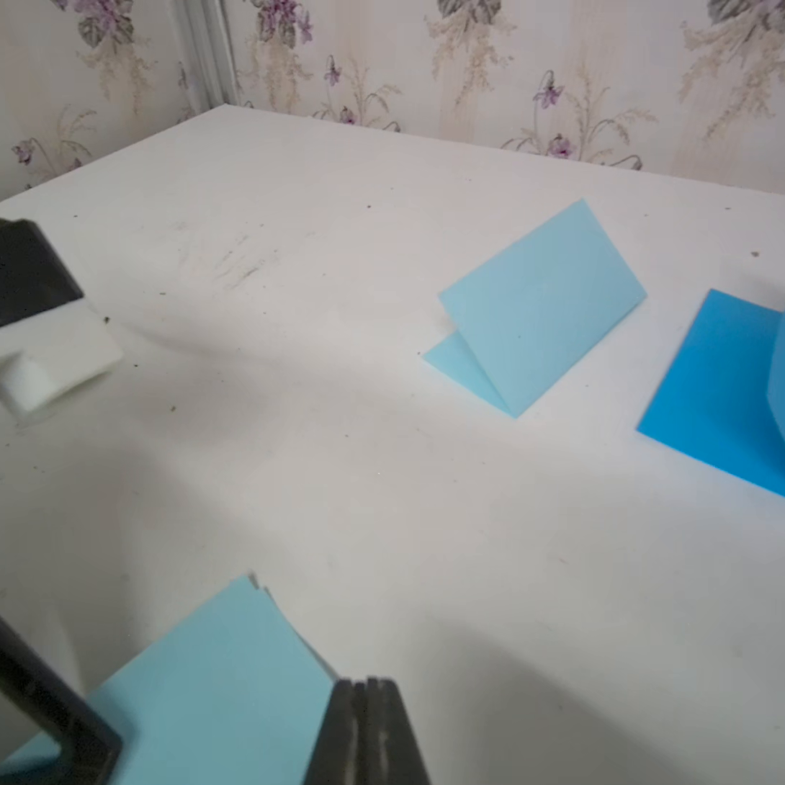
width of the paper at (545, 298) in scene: 6.3 cm
